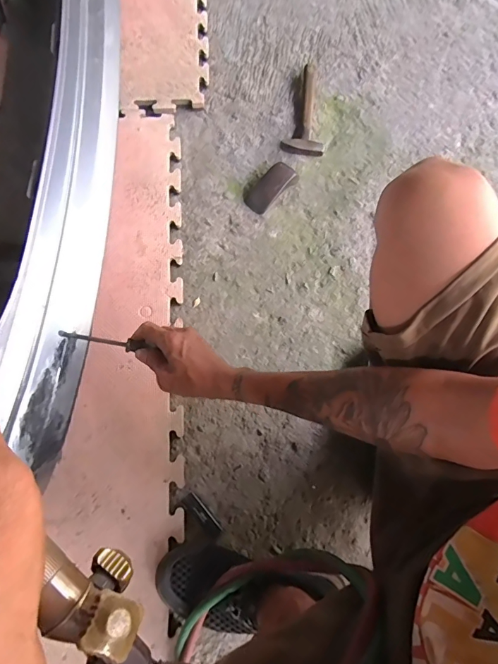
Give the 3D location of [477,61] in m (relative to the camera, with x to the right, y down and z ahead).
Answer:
(0.534, -0.632, 0.929)

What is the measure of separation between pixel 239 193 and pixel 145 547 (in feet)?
2.187

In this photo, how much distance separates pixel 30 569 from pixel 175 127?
89.0 centimetres

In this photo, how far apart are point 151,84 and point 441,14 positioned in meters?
0.728

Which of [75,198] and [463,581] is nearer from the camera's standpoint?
[463,581]

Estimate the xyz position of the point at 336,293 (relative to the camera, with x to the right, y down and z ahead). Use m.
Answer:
(0.167, -0.073, 0.757)

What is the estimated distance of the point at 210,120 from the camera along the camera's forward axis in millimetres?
874

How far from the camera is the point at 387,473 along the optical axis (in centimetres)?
44.9

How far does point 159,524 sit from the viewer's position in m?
0.615

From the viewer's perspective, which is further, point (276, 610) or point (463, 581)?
point (276, 610)

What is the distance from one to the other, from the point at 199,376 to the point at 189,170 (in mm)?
543

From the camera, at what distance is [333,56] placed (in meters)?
0.921

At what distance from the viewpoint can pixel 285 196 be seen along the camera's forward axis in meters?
0.823

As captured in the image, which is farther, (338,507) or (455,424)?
(338,507)

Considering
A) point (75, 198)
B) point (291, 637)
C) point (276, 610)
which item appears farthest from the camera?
point (75, 198)

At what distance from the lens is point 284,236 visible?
0.800 m

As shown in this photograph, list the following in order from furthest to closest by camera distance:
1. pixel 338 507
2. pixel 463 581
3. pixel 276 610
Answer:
1. pixel 338 507
2. pixel 276 610
3. pixel 463 581

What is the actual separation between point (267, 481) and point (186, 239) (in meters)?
0.475

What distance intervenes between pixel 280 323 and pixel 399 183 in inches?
16.31

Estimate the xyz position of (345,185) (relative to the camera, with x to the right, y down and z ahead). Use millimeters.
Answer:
(202, -305, 829)

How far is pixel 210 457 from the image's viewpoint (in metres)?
0.668

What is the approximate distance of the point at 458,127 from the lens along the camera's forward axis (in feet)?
2.841

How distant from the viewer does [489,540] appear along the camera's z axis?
31.1 centimetres
